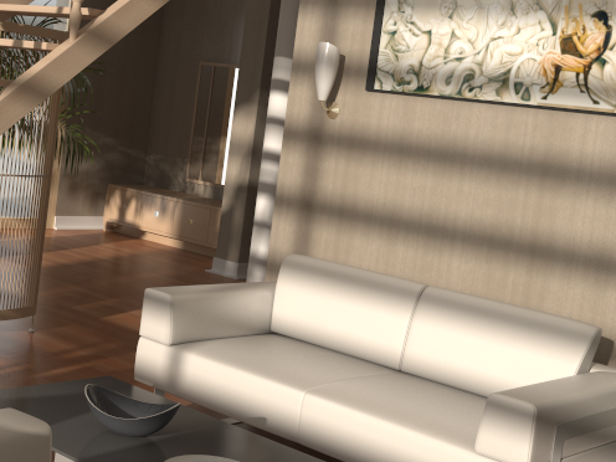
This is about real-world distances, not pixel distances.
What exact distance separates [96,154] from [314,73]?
547 centimetres

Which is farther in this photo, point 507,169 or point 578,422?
point 507,169

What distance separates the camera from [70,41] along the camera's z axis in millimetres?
4407

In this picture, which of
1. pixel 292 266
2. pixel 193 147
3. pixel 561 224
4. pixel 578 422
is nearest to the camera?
pixel 578 422

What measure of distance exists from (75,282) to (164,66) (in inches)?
148

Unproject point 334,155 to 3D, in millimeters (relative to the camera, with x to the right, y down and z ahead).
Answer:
(127, -362, 5298)

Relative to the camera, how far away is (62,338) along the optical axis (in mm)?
5920

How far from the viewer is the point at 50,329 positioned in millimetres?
6080

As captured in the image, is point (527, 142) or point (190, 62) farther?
point (190, 62)

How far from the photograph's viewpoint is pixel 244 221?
8712 mm

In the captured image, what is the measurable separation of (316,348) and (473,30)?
1531 mm

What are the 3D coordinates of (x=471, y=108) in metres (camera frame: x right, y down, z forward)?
(0.71, -0.53, 4.84)

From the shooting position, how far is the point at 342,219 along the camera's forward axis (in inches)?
208

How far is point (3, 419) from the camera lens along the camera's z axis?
255 centimetres

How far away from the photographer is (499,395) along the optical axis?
352 cm

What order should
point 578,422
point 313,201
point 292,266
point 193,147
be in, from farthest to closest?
point 193,147 → point 313,201 → point 292,266 → point 578,422

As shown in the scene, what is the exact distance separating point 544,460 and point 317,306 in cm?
145

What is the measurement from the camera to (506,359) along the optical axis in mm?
4196

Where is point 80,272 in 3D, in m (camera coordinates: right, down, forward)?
(-1.67, 0.31, 8.03)

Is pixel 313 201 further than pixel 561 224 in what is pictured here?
Yes

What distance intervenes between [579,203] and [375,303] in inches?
35.9

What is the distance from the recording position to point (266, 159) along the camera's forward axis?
724 cm

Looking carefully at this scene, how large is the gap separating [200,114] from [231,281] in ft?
8.04
